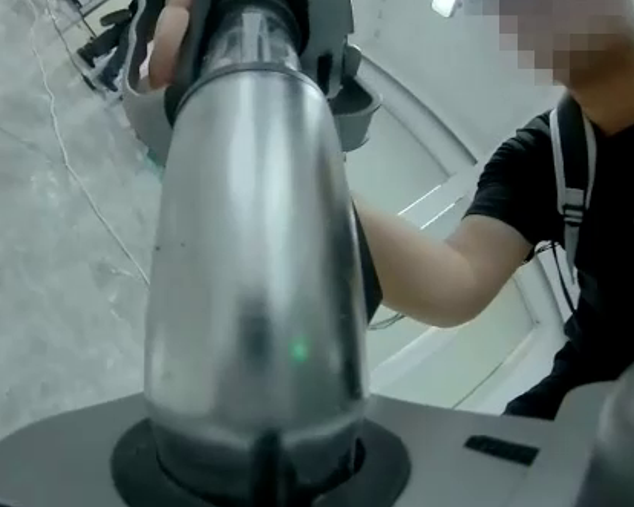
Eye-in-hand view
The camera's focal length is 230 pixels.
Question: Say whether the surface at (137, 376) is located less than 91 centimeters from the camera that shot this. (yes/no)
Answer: yes

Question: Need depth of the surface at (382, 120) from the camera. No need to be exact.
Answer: approx. 256 centimeters

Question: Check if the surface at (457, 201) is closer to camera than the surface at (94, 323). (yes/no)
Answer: no

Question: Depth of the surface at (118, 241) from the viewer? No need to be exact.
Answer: approx. 61 centimeters

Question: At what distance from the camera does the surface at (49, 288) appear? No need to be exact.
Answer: approx. 26 centimeters

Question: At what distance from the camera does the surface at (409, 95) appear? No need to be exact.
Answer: approx. 241 centimeters

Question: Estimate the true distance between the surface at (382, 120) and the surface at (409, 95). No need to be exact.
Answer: approx. 44 centimeters

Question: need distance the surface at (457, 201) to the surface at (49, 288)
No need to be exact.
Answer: approx. 300 centimeters

